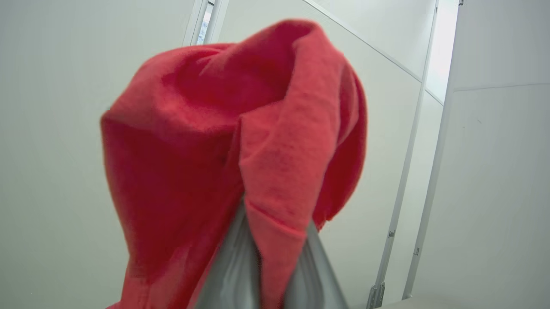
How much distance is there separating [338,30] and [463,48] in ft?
1.997

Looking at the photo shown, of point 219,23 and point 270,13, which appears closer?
point 219,23

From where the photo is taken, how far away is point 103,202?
46.0 cm

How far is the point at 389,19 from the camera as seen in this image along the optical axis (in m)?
0.788

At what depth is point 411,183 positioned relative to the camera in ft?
3.302

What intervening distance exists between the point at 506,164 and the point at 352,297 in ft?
2.701

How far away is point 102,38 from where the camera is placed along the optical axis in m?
0.423

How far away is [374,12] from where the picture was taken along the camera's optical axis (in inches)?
29.35

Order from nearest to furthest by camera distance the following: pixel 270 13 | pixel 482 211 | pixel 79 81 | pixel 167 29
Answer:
pixel 79 81 → pixel 167 29 → pixel 270 13 → pixel 482 211

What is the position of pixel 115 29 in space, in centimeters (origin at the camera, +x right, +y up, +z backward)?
(-33.8, 26.5, -43.3)

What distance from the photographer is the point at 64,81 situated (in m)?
0.401

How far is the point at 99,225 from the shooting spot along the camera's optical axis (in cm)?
45.9

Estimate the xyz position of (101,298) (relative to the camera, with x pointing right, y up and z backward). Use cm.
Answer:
(-41.0, -34.9, -47.5)

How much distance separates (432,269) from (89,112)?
4.101ft

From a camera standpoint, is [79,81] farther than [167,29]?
No

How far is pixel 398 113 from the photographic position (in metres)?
0.913

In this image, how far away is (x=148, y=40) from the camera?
18.40 inches

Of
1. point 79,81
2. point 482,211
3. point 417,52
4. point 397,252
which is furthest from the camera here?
point 397,252

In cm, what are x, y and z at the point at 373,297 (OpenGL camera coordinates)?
(50.6, -73.2, -103.2)

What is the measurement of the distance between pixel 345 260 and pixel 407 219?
415mm

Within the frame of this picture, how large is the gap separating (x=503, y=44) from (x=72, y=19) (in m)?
1.329

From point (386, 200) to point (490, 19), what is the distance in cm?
85.3
